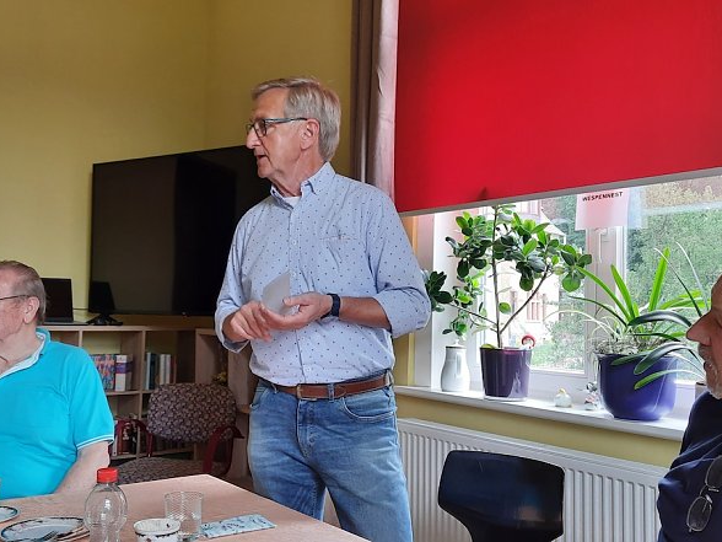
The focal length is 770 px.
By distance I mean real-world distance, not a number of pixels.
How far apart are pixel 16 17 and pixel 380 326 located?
3.49m

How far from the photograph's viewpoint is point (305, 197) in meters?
2.09

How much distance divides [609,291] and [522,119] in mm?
675

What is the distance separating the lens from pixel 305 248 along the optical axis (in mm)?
2050

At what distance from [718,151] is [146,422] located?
9.95 ft

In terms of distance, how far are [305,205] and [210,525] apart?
3.00ft

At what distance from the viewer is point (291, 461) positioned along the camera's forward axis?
1.94 metres

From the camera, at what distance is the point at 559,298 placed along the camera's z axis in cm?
290

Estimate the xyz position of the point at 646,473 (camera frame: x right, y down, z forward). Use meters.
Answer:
(0.81, 0.58, 2.23)

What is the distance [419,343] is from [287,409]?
1.39 metres

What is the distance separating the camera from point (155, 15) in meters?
4.80

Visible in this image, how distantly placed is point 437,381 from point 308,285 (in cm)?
135

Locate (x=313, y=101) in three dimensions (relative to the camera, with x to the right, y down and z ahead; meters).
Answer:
(-0.13, -0.46, 2.07)

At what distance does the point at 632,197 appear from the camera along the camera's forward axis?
8.80 ft

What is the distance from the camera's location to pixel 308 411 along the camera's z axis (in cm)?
191

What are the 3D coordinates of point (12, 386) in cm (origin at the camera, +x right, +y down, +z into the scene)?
(-96, 32, 207)

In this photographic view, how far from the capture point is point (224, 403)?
3.73 m

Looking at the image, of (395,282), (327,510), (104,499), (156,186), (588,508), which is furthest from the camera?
(156,186)

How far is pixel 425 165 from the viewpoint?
3069mm

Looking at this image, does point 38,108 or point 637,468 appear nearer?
point 637,468

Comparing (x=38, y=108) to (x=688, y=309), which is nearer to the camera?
(x=688, y=309)

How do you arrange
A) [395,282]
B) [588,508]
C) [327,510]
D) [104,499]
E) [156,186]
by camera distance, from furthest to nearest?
[156,186]
[327,510]
[588,508]
[395,282]
[104,499]

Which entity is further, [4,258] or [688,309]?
[4,258]
